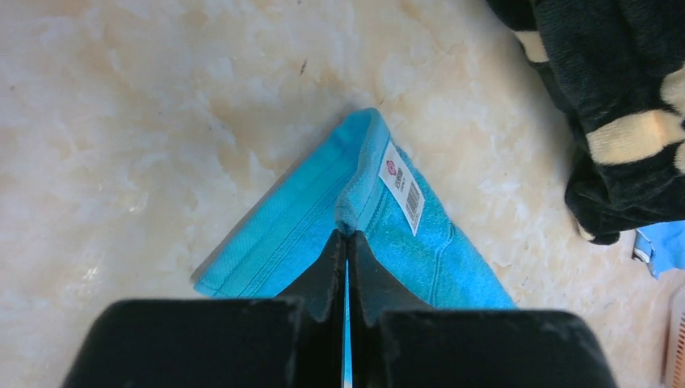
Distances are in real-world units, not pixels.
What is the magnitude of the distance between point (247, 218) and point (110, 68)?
0.320 ft

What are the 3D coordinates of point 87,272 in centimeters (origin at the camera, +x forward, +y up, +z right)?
(16.9, -3.8, -12.8)

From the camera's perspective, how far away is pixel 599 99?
0.22 metres

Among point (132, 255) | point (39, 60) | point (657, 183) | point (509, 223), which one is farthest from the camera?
point (509, 223)

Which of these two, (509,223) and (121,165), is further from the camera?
(509,223)

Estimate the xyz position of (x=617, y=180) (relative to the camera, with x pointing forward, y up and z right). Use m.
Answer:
(0.255, 0.010, 0.199)

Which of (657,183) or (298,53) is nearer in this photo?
(298,53)

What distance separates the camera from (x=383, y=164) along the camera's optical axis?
0.19m

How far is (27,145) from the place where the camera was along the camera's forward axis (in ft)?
0.49

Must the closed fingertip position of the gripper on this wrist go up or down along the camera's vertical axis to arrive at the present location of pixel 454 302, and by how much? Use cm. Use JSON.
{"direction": "down", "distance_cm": 5.9}

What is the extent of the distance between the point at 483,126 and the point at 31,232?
28.3 centimetres

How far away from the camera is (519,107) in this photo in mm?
285

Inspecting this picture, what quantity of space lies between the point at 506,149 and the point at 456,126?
0.06 metres

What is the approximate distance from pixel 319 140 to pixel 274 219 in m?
0.05

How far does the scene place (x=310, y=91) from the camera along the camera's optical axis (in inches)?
7.96

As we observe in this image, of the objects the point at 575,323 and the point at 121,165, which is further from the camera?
the point at 121,165

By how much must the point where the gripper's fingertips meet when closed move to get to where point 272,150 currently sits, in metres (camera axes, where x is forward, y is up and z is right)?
(0.050, 0.044, -0.043)

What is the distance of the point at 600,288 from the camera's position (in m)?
0.41

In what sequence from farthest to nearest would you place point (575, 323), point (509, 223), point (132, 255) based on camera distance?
point (509, 223), point (132, 255), point (575, 323)

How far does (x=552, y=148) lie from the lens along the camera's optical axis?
31.6cm

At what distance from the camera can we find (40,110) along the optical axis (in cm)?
14.9

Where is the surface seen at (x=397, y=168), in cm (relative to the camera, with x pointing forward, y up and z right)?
(20.8, 1.5, 3.0)

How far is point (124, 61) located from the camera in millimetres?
159

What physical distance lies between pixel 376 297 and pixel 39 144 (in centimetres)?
16.5

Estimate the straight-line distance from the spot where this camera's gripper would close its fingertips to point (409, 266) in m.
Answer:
0.10

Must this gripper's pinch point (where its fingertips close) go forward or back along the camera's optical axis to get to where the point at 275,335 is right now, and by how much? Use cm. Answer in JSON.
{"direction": "back", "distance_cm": 11.8}

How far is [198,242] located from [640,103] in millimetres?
282
